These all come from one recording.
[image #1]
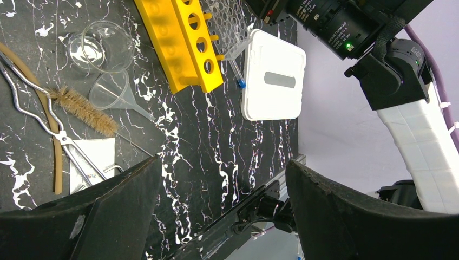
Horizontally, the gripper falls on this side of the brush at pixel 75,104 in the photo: right
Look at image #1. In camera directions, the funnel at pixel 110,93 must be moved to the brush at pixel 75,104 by 2.2 cm left, 2.1 cm down and 4.6 cm back.
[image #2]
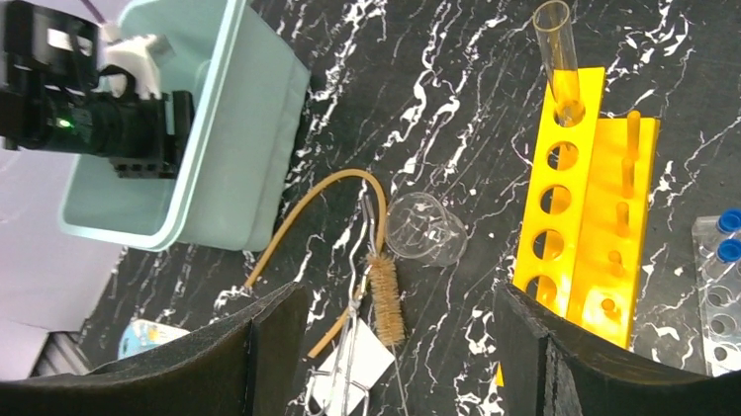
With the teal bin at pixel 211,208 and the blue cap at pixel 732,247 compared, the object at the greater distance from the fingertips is the teal bin.
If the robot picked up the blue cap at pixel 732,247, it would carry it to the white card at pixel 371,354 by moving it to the left in the frame.
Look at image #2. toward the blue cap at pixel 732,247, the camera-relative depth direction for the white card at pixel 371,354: closer
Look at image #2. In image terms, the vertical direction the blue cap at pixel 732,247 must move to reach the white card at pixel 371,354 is down.
